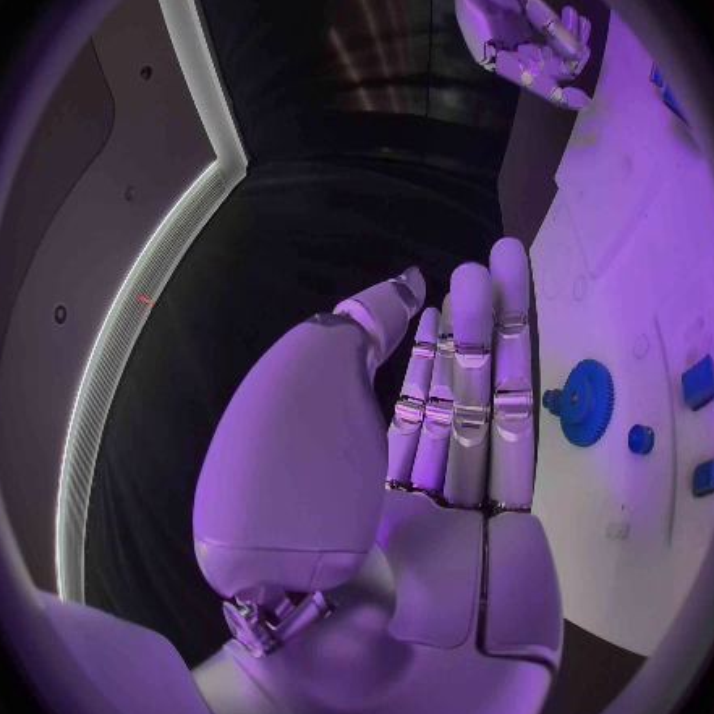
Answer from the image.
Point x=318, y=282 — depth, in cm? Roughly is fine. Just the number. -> 78
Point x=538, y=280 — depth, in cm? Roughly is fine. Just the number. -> 24
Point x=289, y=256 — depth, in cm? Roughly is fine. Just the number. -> 85
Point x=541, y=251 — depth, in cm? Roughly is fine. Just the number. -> 24
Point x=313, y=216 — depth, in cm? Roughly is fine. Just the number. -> 91
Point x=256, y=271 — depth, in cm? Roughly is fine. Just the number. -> 86
